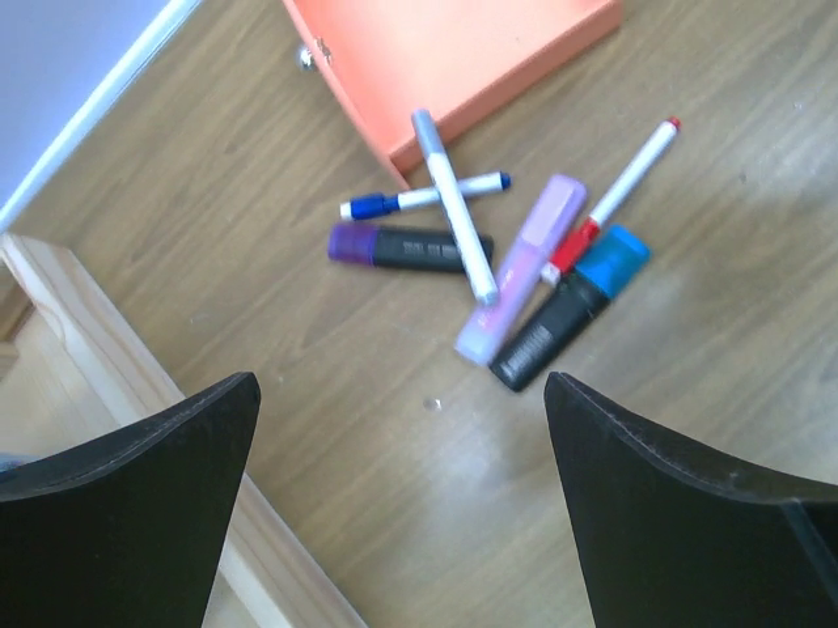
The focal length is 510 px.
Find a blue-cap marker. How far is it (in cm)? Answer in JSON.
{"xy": [618, 255], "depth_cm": 27.2}
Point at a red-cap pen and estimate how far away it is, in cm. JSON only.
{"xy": [571, 249], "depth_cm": 28.4}
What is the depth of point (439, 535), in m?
0.297
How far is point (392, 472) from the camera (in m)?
0.313
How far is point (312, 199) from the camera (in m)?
0.367
